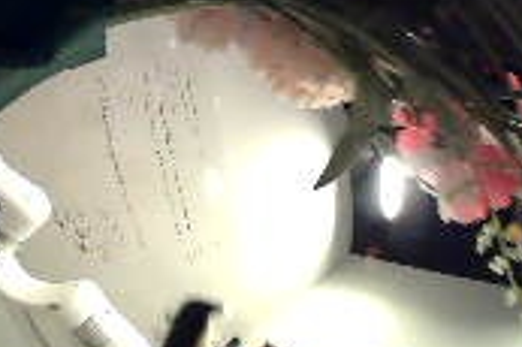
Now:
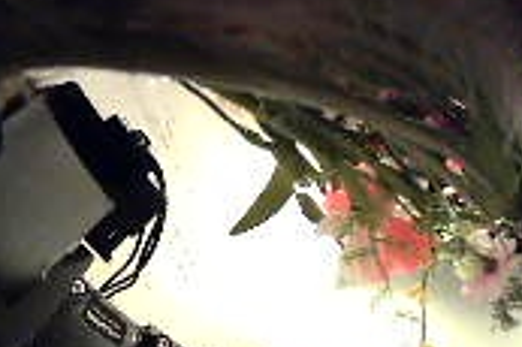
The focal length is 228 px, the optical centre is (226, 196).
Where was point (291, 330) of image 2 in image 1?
[272, 312]
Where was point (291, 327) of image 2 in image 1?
[272, 309]
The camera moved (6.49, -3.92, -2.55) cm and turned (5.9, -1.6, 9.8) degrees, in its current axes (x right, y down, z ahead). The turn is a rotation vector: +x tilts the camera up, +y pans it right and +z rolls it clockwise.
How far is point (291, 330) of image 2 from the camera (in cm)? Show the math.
Same point in image 1: (272, 312)
Lens distortion: too large to triangulate
Depth by eye ≈ 157.1 cm
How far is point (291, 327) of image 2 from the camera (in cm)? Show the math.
Same point in image 1: (272, 309)
Lens distortion: too large to triangulate
Depth by eye ≈ 157.5 cm
